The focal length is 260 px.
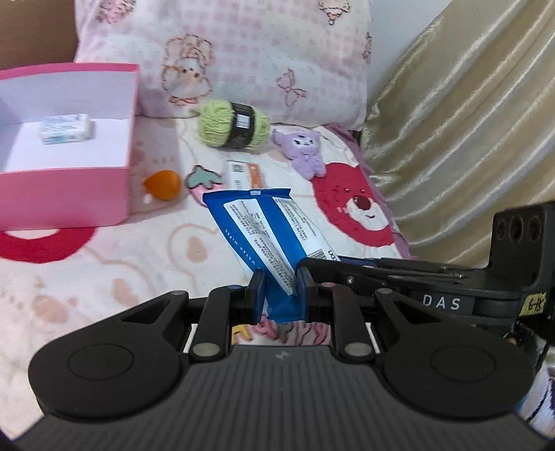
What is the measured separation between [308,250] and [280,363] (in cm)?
12.6

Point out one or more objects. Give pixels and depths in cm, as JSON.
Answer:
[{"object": "pink box", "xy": [66, 194], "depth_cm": 19.2}, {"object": "bed", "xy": [104, 264], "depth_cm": 24.2}, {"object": "orange fruit", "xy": [164, 185], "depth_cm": 30.8}, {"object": "pink pillow", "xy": [243, 52], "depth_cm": 40.0}, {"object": "small white packet", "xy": [66, 127], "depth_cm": 26.9}]

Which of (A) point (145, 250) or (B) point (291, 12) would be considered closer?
(A) point (145, 250)

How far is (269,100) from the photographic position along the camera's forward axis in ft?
1.54

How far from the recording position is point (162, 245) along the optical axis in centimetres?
29.3

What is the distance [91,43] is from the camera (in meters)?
0.26

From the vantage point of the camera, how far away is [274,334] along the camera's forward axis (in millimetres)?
289

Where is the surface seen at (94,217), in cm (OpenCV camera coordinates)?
(-21.2, 0.3, 24.1)

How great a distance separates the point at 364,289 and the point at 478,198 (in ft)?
2.23

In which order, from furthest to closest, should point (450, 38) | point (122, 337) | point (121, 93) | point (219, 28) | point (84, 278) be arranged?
point (450, 38) → point (219, 28) → point (121, 93) → point (84, 278) → point (122, 337)

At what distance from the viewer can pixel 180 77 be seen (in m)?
0.36

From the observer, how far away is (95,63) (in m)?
0.25

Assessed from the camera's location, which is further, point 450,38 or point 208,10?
point 450,38

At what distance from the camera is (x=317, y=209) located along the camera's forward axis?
444mm

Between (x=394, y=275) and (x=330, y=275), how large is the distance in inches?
1.54

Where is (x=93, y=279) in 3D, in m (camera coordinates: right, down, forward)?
(-0.206, 0.072, 0.226)

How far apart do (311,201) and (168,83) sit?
0.32 metres

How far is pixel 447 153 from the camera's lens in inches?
25.44
